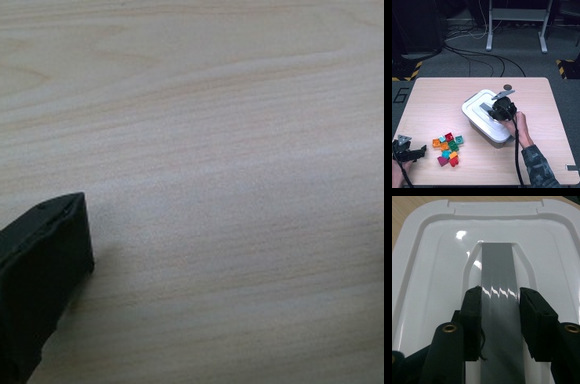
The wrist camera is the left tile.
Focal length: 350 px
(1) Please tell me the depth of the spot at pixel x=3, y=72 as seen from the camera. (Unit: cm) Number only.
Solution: 14.0
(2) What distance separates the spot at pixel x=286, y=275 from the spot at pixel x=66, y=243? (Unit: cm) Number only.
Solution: 5.8
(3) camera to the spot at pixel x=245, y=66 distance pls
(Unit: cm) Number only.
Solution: 13.2
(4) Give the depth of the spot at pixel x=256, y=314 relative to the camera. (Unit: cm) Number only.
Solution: 9.2
